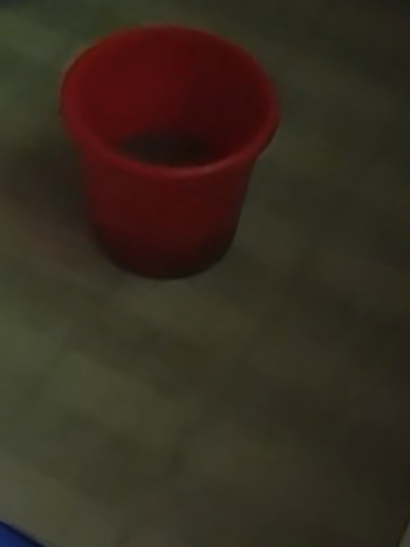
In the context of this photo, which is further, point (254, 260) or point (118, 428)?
point (254, 260)

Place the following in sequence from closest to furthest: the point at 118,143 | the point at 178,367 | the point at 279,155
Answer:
the point at 118,143, the point at 178,367, the point at 279,155

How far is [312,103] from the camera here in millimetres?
1803

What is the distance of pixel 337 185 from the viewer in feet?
5.713

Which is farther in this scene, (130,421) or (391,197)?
(391,197)

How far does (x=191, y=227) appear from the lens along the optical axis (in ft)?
5.578

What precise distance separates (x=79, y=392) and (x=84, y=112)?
0.397 m

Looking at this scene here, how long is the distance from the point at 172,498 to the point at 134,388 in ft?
0.586

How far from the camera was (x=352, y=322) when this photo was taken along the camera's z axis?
5.336ft

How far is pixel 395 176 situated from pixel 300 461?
514 mm

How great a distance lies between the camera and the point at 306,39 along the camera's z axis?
1857 millimetres

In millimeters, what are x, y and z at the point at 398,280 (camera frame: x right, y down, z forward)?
(306, 12, 1660)

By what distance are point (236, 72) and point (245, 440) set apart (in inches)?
20.60

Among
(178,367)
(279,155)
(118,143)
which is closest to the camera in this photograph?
(118,143)

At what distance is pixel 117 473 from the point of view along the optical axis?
4.851 feet

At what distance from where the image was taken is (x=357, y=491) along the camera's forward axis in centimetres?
145.4

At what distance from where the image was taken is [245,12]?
191.5 cm

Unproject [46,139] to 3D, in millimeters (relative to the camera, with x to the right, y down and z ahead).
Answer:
(-256, -217, 1744)

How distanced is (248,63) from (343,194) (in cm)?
30.7

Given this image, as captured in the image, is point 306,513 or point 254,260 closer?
point 306,513

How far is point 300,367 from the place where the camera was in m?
1.587

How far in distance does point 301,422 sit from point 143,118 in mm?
488

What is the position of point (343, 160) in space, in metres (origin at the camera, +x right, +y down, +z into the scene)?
(0.230, -0.187, 1.756)
